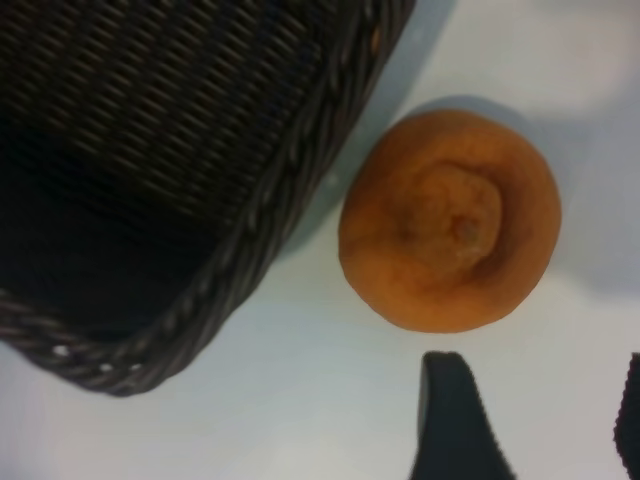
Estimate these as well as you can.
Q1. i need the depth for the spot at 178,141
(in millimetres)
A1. about 258 millimetres

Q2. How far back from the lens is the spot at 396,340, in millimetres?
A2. about 240 millimetres

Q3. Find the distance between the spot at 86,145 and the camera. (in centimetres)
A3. about 26.4 centimetres

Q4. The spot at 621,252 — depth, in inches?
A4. about 9.1 inches

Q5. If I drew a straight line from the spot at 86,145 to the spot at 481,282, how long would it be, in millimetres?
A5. about 203 millimetres

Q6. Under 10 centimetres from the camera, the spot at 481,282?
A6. nope

